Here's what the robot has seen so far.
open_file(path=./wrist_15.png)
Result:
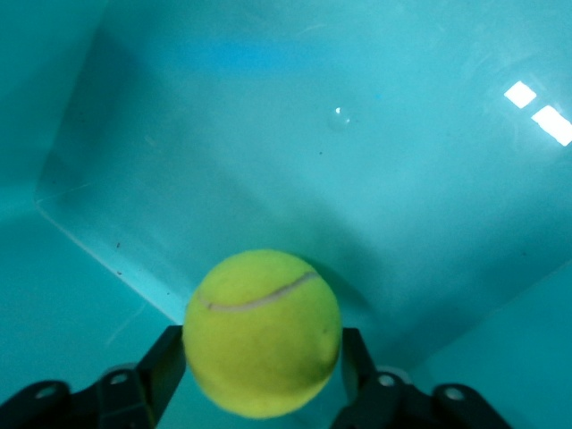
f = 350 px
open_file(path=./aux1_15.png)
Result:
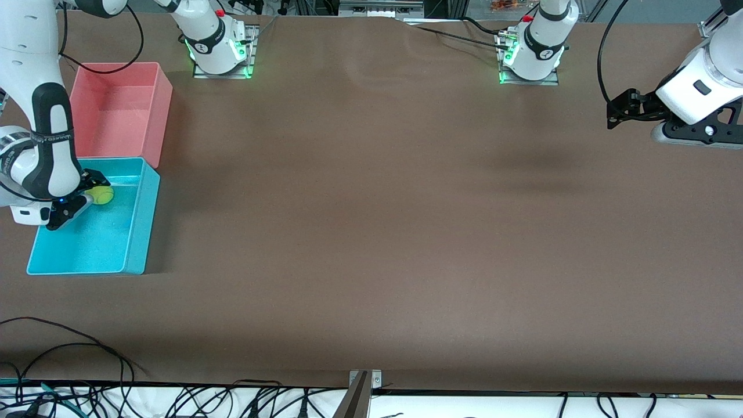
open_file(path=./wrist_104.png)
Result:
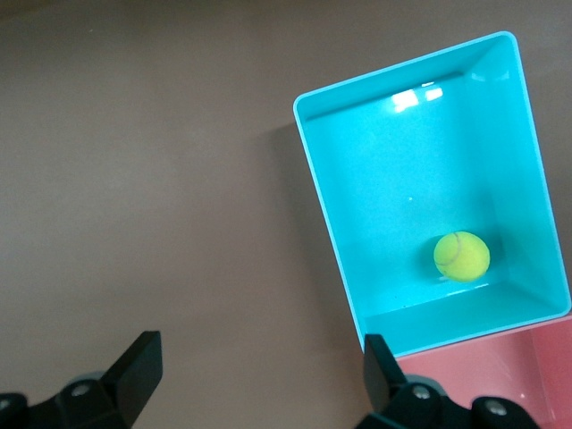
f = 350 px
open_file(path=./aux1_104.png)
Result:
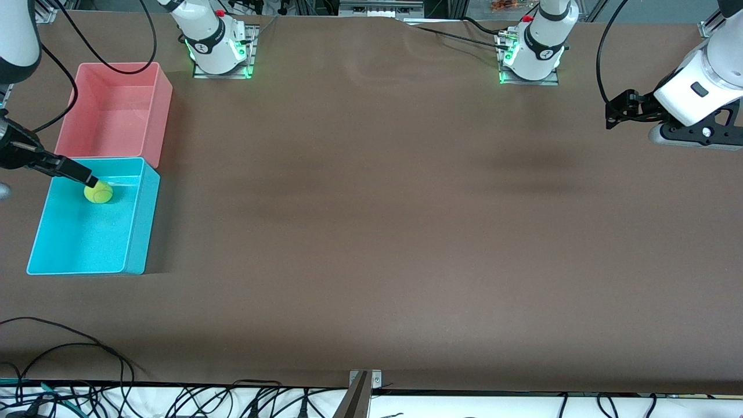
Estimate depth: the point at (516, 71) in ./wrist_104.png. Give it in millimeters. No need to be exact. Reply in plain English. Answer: It's roughly 359 mm from the lens.
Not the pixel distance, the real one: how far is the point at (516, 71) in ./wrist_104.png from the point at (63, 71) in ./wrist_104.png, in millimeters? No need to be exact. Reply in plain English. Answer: Somewhere around 570 mm.
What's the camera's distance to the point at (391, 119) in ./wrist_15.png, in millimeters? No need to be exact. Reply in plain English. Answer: Close to 137 mm.
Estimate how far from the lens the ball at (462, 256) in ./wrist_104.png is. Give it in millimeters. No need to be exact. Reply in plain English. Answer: Its depth is about 425 mm.
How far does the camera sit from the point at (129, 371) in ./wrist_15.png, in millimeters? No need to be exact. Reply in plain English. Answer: Somewhere near 116 mm.
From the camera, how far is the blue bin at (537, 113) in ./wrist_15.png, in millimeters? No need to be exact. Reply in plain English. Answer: It's roughly 124 mm from the lens.
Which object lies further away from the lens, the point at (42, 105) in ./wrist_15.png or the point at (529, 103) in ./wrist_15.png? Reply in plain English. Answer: The point at (42, 105) in ./wrist_15.png.
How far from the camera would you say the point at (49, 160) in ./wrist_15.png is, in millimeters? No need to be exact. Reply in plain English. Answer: About 183 mm.
